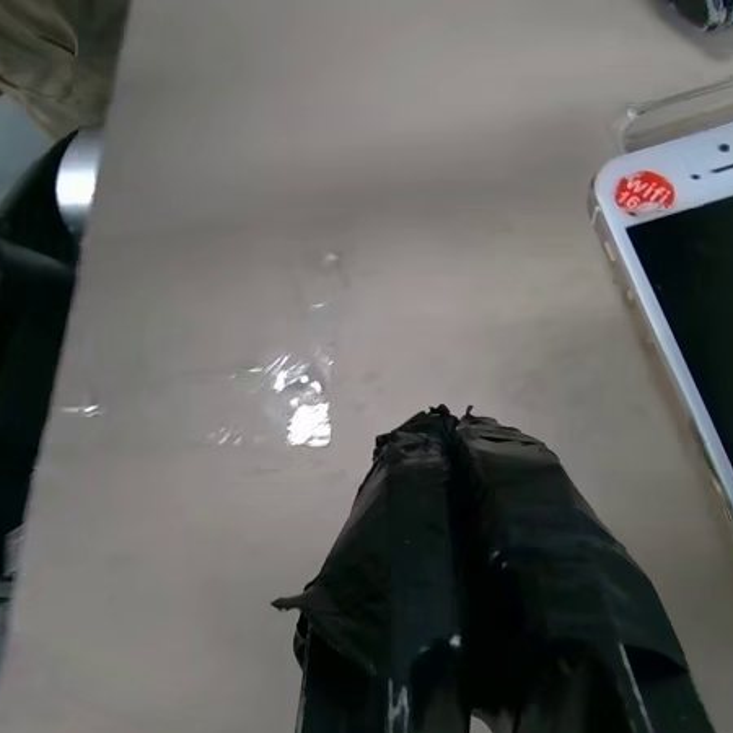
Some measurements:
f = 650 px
To be horizontally centred in the wrist-camera photo, does the small red sticker need to move right or left?
Answer: left
Would the small red sticker be narrow enough for fingers opened to 1 inch?
Answer: yes
